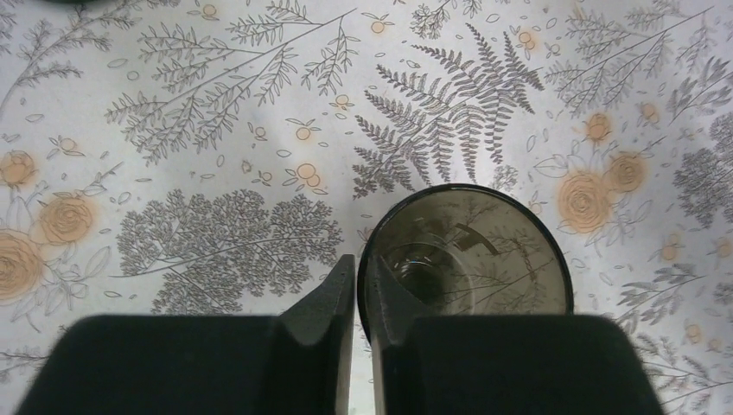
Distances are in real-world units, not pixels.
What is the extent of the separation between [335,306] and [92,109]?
21.9cm

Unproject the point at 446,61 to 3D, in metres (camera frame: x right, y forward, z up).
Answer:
(0.054, 0.254, 0.103)

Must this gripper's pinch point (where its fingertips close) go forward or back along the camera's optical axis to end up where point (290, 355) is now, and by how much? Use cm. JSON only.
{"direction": "back", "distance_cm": 10.5}

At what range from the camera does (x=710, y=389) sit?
0.272 metres

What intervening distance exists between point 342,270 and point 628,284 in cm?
24.6

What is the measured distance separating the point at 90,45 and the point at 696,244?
435mm

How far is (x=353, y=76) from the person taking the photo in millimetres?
244

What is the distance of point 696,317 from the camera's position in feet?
0.895

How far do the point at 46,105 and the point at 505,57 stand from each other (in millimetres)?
293

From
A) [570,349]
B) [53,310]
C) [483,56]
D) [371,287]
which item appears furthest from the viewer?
[483,56]

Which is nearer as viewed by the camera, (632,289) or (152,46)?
(152,46)

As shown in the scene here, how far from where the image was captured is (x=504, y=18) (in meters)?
0.262

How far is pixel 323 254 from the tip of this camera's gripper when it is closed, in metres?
0.091

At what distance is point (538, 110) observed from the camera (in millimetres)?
262

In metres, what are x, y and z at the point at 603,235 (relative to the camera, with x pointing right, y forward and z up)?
(0.169, 0.265, -0.017)

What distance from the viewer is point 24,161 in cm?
21.3

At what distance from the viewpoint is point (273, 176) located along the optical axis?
0.766 feet

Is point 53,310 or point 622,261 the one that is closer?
point 53,310

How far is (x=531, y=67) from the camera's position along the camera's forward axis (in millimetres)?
263

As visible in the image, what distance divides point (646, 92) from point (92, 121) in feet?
1.243

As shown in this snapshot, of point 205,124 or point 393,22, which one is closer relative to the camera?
point 205,124

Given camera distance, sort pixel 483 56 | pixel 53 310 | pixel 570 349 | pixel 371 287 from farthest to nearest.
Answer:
pixel 483 56
pixel 53 310
pixel 371 287
pixel 570 349

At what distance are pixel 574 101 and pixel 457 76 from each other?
0.293 ft

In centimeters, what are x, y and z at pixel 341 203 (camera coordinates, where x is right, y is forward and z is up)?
(-1.7, 23.9, 0.5)

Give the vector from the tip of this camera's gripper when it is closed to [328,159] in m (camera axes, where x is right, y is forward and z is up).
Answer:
(-0.024, 0.090, 0.052)

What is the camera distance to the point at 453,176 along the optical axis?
25.1 cm

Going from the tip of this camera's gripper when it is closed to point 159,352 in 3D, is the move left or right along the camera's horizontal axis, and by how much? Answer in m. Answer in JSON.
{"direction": "left", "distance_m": 0.016}
